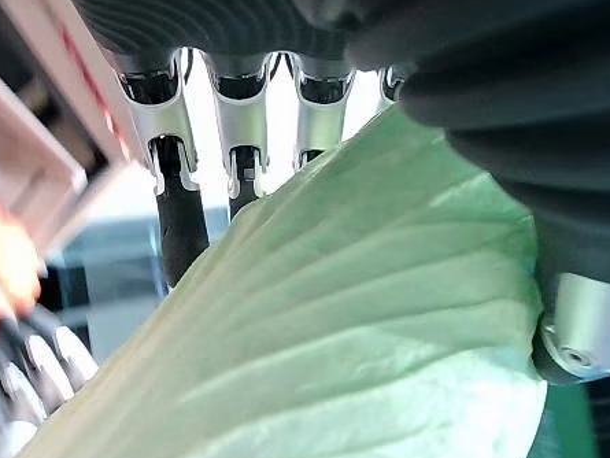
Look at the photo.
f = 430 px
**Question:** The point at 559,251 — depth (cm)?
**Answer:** The depth is 8.2 cm.

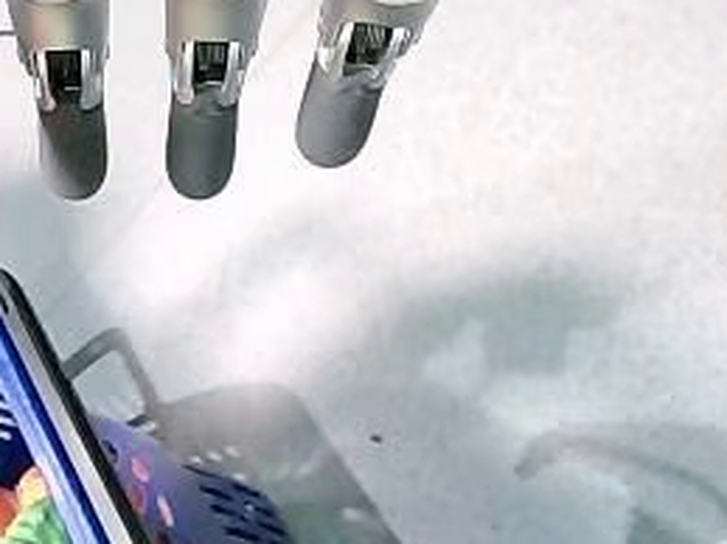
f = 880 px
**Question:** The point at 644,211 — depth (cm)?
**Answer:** The depth is 68.6 cm.

